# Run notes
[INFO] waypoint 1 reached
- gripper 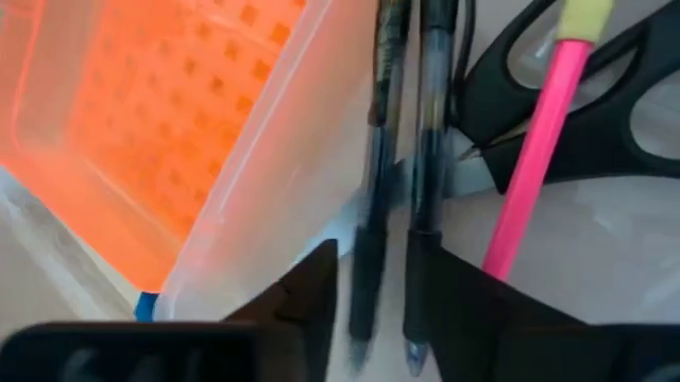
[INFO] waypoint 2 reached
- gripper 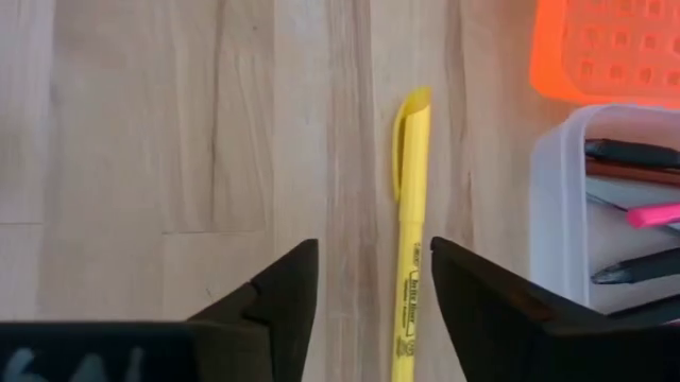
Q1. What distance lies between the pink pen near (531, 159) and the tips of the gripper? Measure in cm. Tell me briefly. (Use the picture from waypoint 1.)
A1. Distance from the claw tips to the pink pen near (531, 159) is estimated at 5.2 cm.

